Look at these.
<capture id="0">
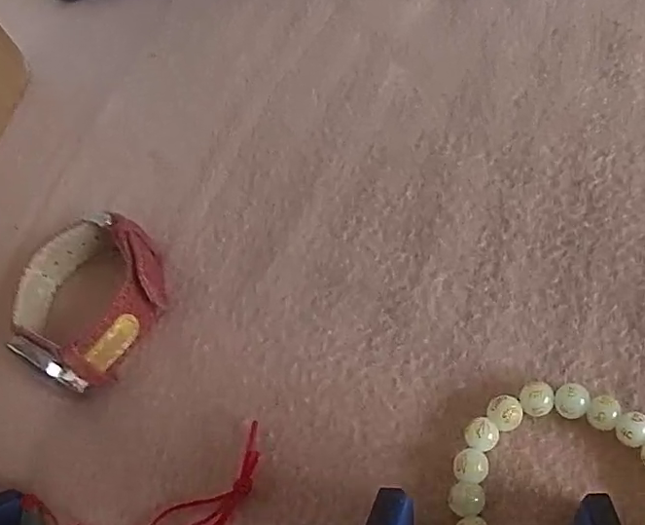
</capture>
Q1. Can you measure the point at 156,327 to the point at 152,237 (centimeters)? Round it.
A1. 4 cm

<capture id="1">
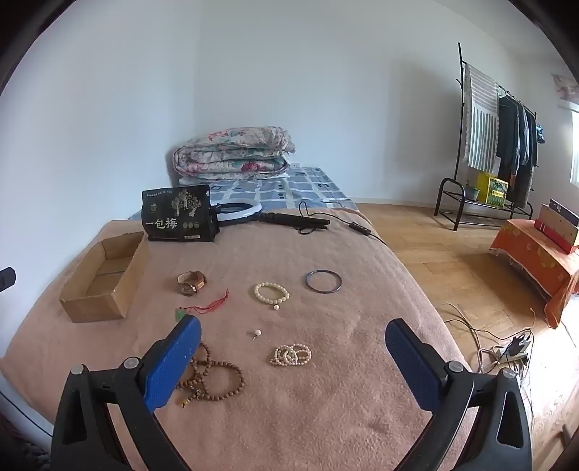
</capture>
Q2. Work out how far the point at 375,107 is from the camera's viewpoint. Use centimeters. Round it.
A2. 146 cm

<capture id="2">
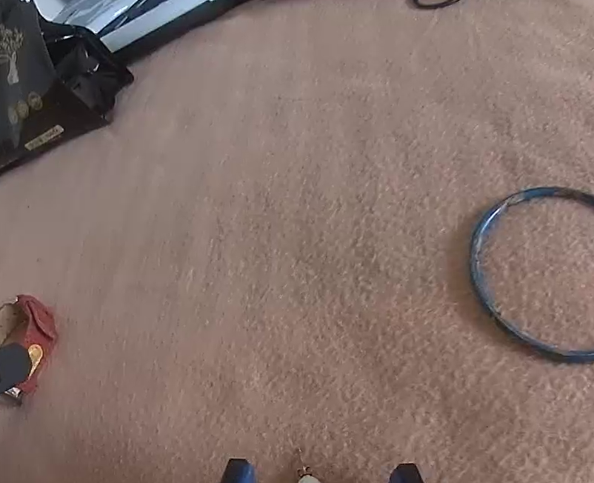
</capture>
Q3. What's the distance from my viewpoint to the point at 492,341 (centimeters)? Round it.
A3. 13 cm

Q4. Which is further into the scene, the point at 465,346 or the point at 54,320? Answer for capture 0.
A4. the point at 54,320

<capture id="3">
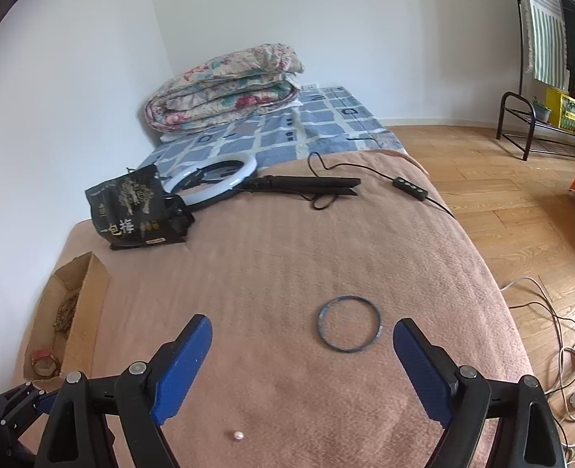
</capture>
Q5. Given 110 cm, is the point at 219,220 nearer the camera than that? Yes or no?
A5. yes

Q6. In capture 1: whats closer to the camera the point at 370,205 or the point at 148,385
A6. the point at 148,385

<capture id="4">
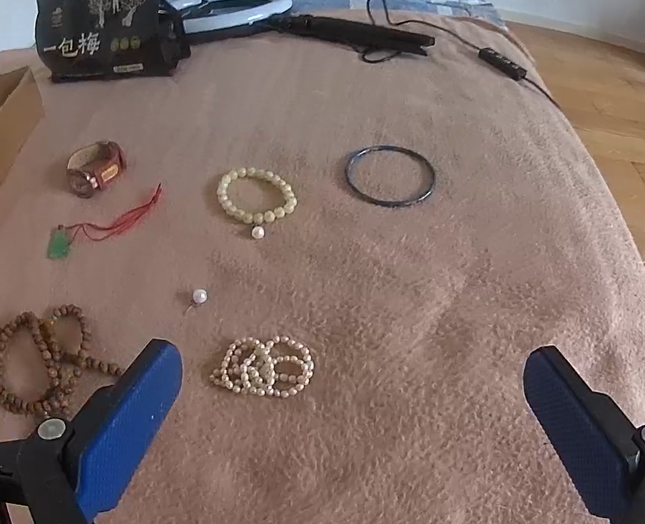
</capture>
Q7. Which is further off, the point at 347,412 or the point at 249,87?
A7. the point at 249,87

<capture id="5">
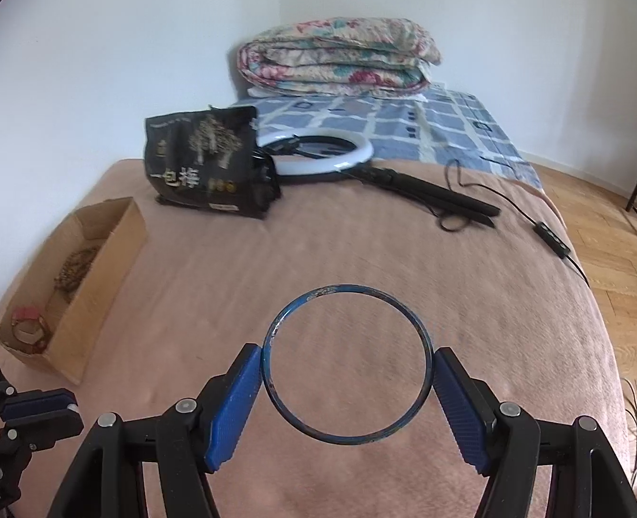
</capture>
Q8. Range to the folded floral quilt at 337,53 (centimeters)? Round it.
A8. 86 cm

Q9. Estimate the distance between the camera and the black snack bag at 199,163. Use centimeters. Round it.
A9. 38 cm

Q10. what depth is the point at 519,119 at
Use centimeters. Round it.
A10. 115 cm

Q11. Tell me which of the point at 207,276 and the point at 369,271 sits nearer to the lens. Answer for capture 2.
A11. the point at 369,271

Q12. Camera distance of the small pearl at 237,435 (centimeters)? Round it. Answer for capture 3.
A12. 18 cm

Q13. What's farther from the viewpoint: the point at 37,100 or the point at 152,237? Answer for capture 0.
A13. the point at 37,100

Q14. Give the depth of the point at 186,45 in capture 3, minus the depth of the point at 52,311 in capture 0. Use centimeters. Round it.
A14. 93 cm

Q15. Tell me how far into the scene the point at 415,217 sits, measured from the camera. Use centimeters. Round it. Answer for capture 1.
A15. 164 cm

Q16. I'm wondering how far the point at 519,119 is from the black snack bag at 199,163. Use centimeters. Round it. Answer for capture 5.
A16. 156 cm

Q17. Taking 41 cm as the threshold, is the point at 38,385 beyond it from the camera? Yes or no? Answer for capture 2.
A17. no

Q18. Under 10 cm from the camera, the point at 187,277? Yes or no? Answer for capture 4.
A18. no

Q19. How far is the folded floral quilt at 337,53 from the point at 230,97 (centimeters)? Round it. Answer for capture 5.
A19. 45 cm

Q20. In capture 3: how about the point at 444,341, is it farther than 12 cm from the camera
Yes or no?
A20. yes

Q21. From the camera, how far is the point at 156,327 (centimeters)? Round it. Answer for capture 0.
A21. 18 cm

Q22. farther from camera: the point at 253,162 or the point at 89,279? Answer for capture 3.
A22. the point at 253,162

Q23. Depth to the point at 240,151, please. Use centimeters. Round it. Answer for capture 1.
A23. 119 cm

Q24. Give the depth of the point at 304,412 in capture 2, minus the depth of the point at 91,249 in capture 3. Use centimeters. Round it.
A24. -36 cm

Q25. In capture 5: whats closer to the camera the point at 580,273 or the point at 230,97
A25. the point at 580,273

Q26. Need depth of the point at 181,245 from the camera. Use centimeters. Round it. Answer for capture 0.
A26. 19 cm

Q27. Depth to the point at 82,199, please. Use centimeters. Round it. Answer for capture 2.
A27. 27 cm

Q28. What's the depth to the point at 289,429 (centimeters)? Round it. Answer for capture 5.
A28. 20 cm

